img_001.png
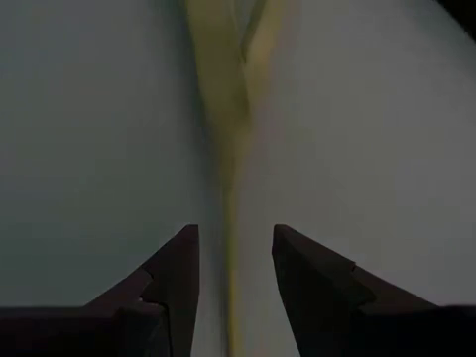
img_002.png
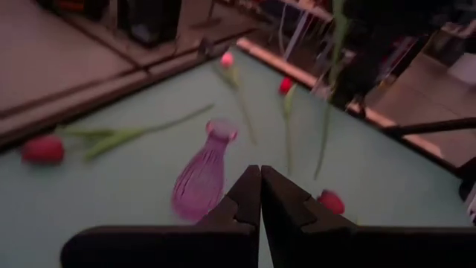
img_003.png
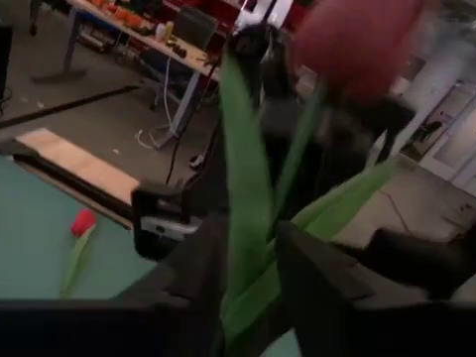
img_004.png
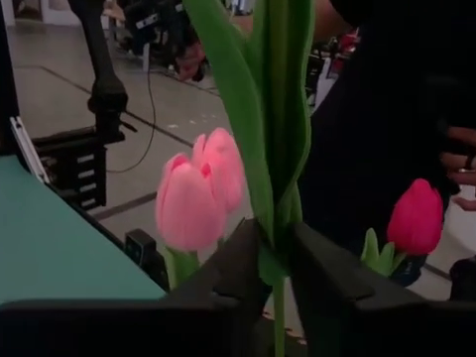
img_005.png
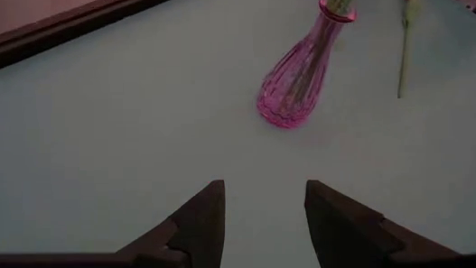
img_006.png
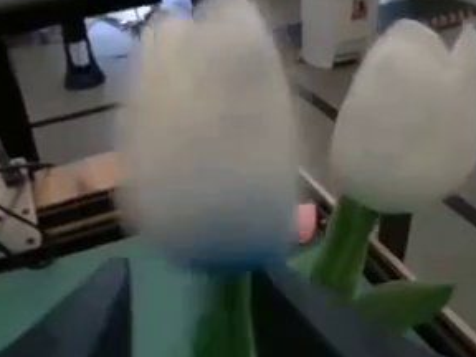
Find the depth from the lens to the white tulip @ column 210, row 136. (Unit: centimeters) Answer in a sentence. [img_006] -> It's 9.3 cm away.
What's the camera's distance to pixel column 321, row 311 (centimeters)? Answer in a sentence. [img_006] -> It's about 8.3 cm away.
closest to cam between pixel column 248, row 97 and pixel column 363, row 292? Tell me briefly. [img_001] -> pixel column 363, row 292
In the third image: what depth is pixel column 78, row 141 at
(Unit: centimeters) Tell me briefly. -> 221.5 cm.
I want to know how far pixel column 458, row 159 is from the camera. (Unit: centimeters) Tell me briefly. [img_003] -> Roughly 514.3 cm from the viewpoint.
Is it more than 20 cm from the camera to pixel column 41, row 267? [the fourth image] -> Yes.
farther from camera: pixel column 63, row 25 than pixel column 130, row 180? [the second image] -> Yes.
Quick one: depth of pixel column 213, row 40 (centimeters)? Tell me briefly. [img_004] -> Estimated at 8.9 cm.
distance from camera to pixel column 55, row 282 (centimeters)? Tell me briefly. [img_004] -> Approximately 46.3 cm.
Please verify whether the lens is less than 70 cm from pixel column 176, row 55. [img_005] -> Yes.
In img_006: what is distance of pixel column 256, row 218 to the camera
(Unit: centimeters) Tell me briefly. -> About 9.7 cm from the camera.
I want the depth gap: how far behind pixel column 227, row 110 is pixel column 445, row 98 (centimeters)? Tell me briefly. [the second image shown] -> 365.7 cm farther.
